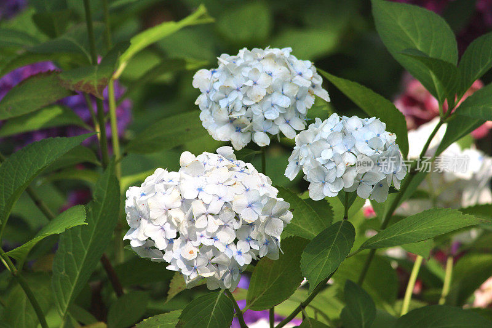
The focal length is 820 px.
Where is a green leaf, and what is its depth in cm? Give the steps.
Pixel: (86, 242)
Endpoints: (56, 306), (113, 162)
Apparent span = √((113 - 56)² + (306 - 162)²) = 155 px
Real span ≈ 12.9 cm
Distance from the camera = focal length · real span / apparent span = 820 · 12.9 / 155 = 68.2 cm
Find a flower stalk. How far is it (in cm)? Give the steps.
Pixel: (411, 285)
Endpoints: (402, 315), (419, 255)
Apparent span = √((419 - 402)² + (315 - 255)²) = 62 px
Real span ≈ 6.2 cm
Distance from the camera = focal length · real span / apparent span = 820 · 6.2 / 62 = 82.0 cm
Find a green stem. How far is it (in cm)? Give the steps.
Pixel: (396, 201)
Endpoints: (357, 282), (442, 119)
Apparent span = √((442 - 357)² + (282 - 119)²) = 184 px
Real span ≈ 16.0 cm
Distance from the camera = focal length · real span / apparent span = 820 · 16.0 / 184 = 71.3 cm
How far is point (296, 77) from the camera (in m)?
0.668
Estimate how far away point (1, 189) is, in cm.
64.3
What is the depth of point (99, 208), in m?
0.683
